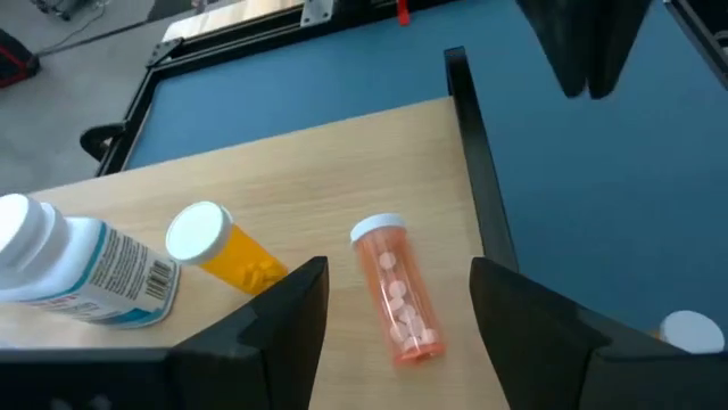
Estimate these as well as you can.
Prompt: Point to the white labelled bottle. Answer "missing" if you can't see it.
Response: column 79, row 262

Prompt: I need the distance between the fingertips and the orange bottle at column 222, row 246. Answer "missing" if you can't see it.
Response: 0.071 m

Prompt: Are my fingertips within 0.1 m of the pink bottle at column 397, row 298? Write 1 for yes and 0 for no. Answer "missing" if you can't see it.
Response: 1

